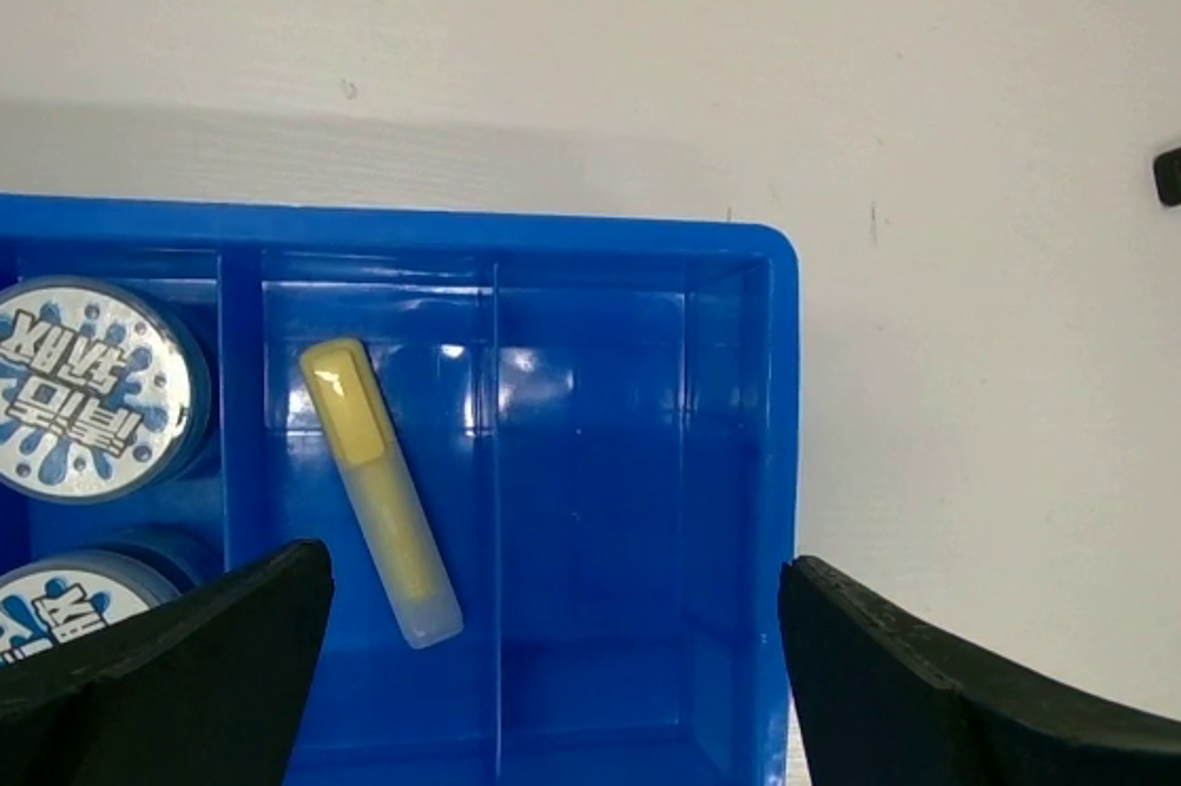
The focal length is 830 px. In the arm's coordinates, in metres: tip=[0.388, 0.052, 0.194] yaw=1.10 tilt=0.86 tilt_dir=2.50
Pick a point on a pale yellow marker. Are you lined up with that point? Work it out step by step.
Pale yellow marker: pixel (336, 368)
Where the gripper would land if lowered straight down: (483, 496)
Error right in the picture ~ -0.053 m
Error up in the picture ~ 0.047 m
Picture right, in the arm's axes = (cos(yaw), sin(yaw)) = (cos(1.10), sin(1.10)) = (0.454, 0.891)
Picture up, in the arm's axes = (-sin(yaw), cos(yaw)) = (-0.891, 0.454)
Move = error right * picture right + error up * picture up = -0.053 * (0.454, 0.891) + 0.047 * (-0.891, 0.454) = (-0.066, -0.026) m
Target = tip + move = (0.388, 0.052) + (-0.066, -0.026) = (0.322, 0.026) m
Distance to move = sqrt((-0.066)**2 + (-0.026)**2) = 0.071 m
Lined up (within 0.02 m)? 0.071 >= 0.02, so no
